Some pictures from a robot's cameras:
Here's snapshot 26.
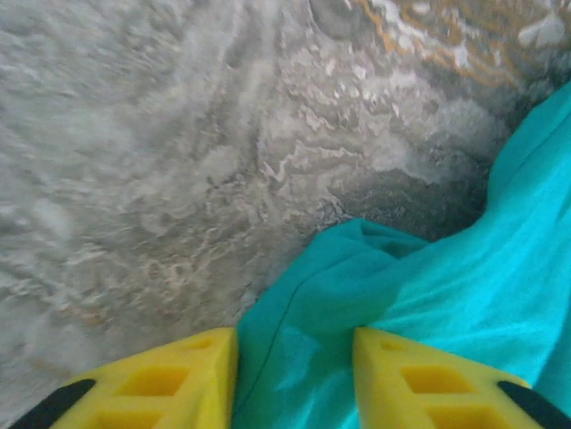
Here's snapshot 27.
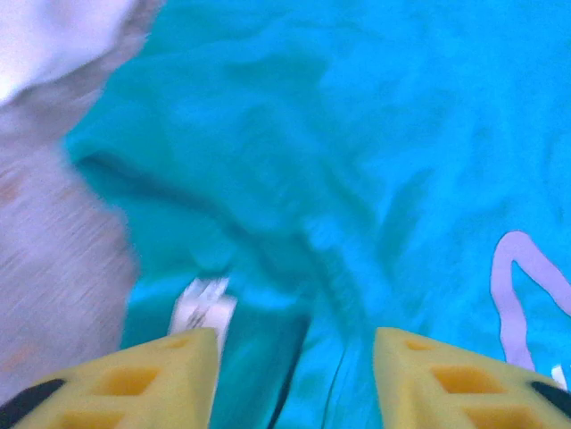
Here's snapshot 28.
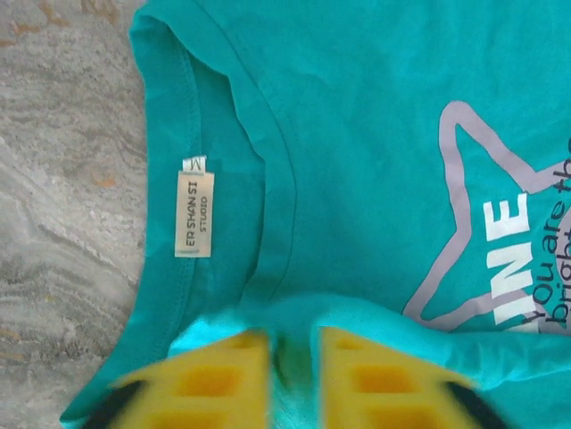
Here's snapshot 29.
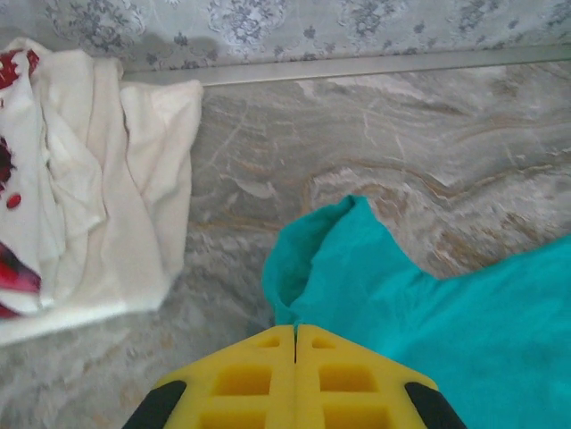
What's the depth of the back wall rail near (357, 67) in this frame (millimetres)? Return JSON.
{"estimate_mm": 334}

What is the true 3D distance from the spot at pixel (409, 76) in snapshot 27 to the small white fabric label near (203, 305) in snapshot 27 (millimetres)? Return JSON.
{"estimate_mm": 106}

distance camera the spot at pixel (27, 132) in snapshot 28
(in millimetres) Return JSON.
{"estimate_mm": 143}

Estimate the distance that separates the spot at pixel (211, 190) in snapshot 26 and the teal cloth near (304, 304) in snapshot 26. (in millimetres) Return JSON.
{"estimate_mm": 36}

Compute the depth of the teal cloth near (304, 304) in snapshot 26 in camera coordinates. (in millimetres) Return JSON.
{"estimate_mm": 84}

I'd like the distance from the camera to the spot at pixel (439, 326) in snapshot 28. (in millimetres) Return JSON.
{"estimate_mm": 201}

